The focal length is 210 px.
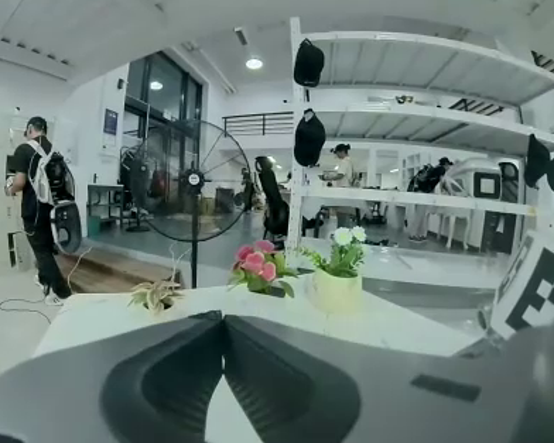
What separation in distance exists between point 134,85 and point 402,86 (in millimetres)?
4923

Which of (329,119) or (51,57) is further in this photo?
(51,57)

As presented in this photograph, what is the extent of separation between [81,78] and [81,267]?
2730 mm

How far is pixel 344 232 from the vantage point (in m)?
0.44

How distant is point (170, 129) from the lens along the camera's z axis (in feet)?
4.09

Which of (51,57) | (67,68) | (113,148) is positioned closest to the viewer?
(51,57)

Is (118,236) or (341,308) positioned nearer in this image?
(341,308)

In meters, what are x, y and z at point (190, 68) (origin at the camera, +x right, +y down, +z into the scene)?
(-2.360, -4.635, 5.130)

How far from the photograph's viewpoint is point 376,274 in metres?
1.05

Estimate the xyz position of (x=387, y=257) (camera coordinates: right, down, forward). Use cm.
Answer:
(67.3, 21.4, 127.3)

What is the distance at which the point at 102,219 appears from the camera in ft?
8.59

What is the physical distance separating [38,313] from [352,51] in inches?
115.39

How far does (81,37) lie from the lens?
1.32 metres

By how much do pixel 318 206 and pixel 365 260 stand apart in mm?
879

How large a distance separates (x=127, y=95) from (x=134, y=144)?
1.07 m

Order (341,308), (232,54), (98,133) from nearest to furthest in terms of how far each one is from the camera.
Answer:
(341,308), (98,133), (232,54)

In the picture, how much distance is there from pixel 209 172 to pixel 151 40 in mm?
1914

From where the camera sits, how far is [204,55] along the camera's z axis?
4.88 m

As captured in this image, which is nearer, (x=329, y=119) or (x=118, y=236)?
(x=329, y=119)

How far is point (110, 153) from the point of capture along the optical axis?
9.401 feet

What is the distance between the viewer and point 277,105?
671.3 cm

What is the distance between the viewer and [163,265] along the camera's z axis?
194.0 centimetres

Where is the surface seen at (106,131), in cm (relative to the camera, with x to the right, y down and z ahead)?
(-282.9, -157.8, 270.8)
